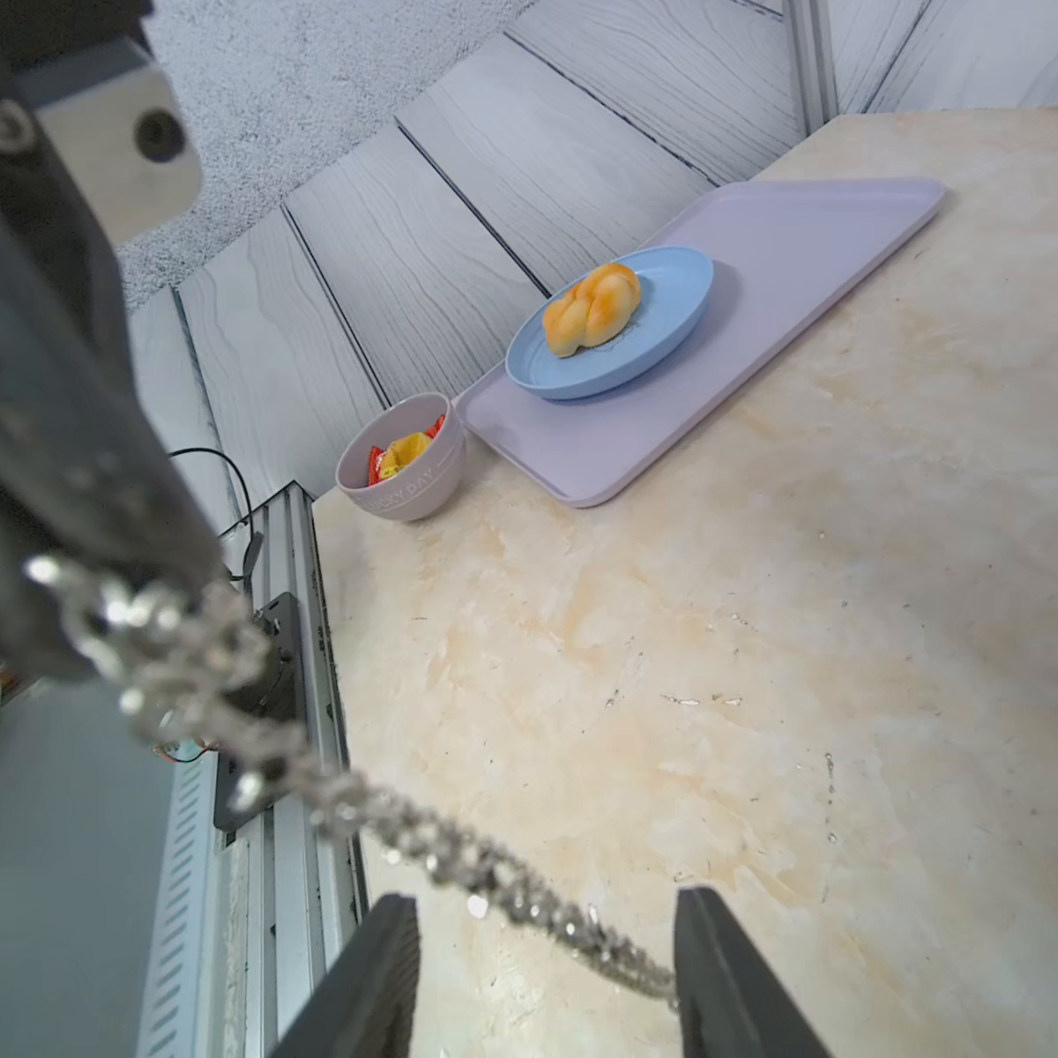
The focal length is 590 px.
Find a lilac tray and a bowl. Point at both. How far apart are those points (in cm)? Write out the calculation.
Lilac tray: pixel (793, 240), depth ≈ 49.9 cm
Bowl: pixel (418, 490), depth ≈ 47.1 cm
Gap in the image plane ≈ 37.0 cm
Depth gap = 49.9 − 47.1 = 2.8 cm
Distance = √(gap in the image plane² + depth gap²) = √(37.0² + 2.8²) = 37.1 cm
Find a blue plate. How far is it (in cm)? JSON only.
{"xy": [676, 273], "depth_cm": 53.3}
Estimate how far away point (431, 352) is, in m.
0.686
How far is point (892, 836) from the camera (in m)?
0.220
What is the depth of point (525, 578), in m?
0.402
